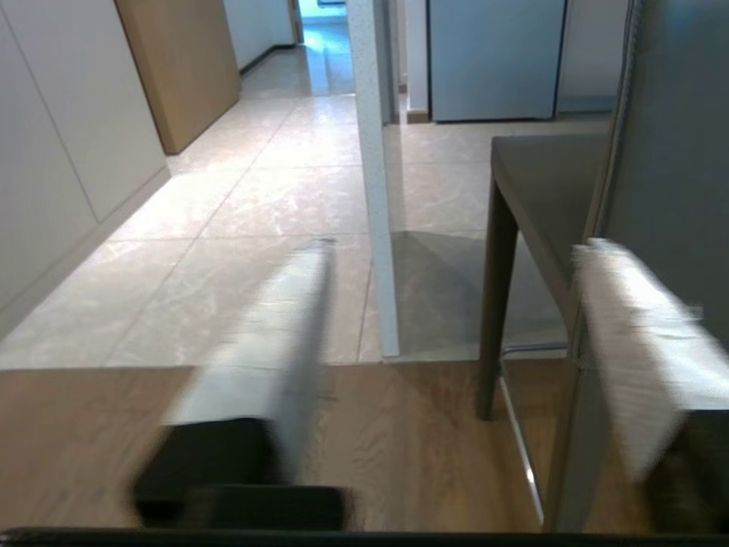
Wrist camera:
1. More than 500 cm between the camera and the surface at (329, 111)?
No.
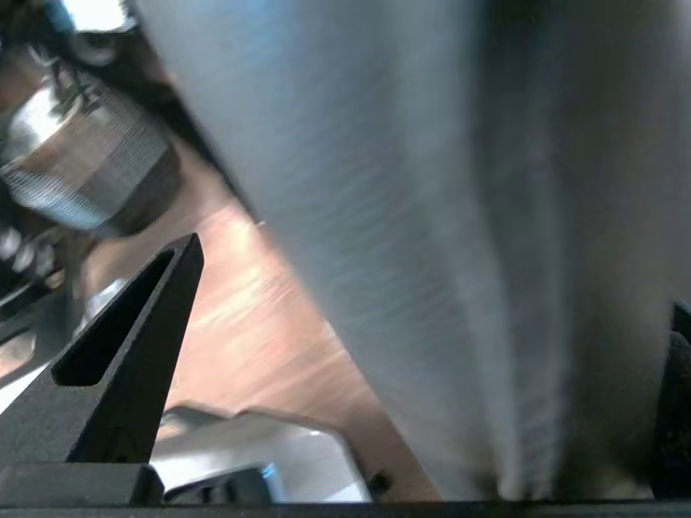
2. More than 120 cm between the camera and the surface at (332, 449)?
No.
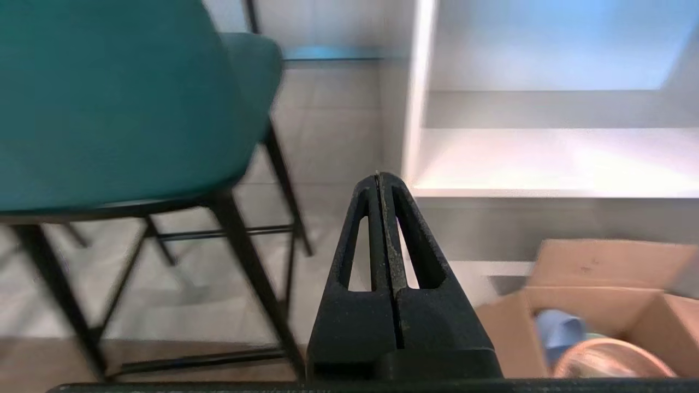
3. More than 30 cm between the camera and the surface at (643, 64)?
Yes.
